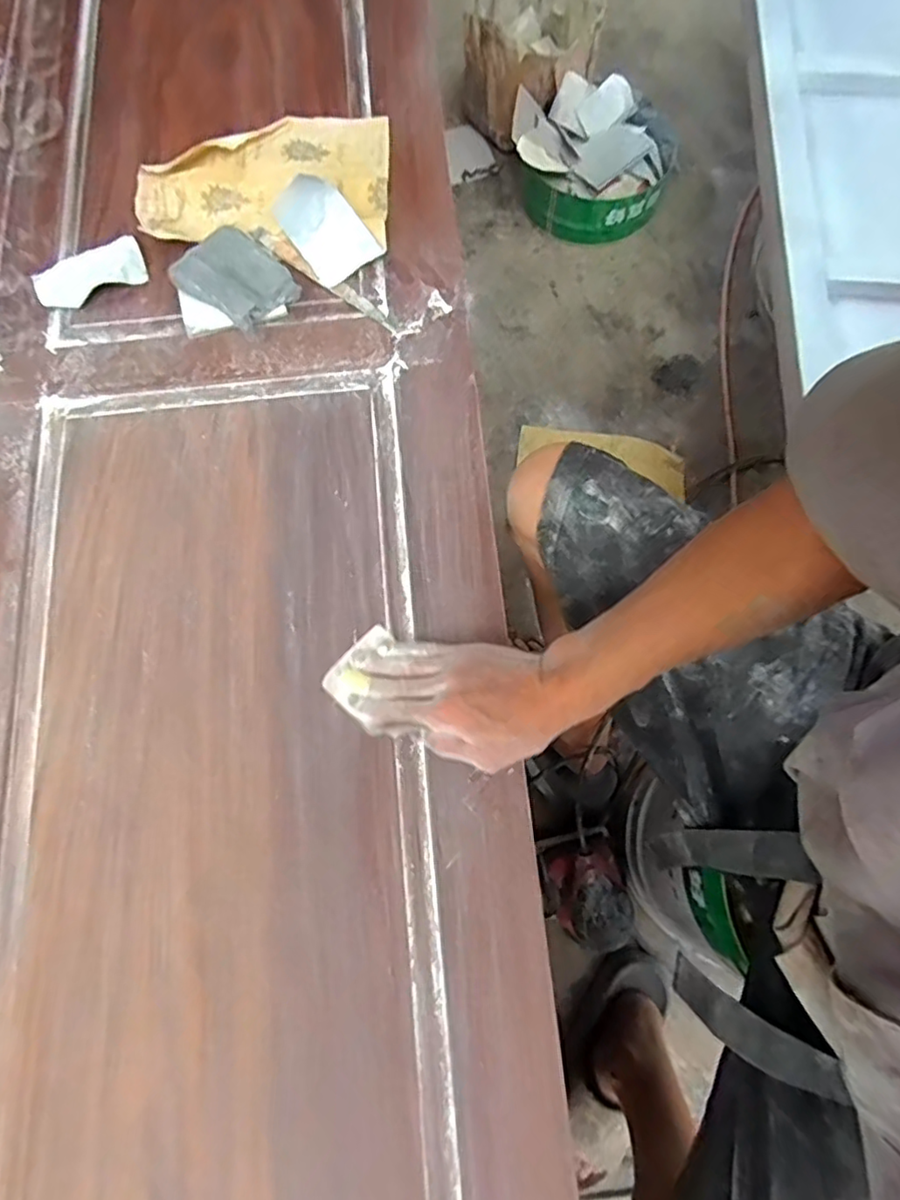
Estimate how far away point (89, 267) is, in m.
0.613
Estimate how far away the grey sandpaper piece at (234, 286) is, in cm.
59.4
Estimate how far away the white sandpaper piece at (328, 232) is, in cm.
61.2
